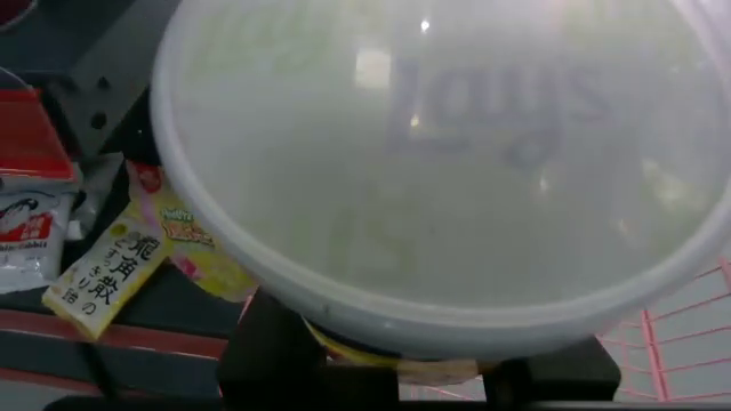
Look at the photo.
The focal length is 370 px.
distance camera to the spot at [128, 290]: 20.8 inches
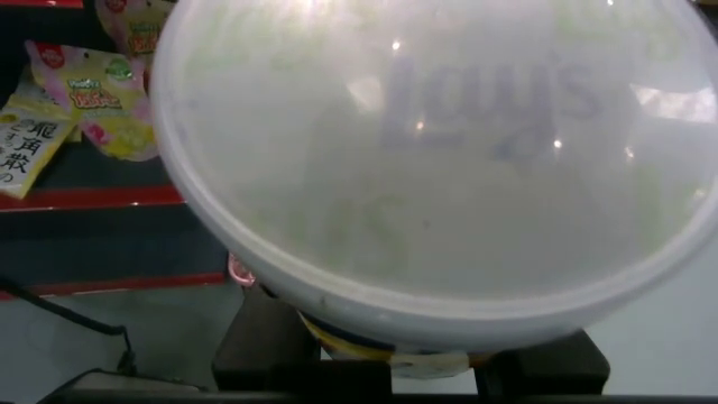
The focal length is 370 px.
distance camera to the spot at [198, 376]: 39.8 inches
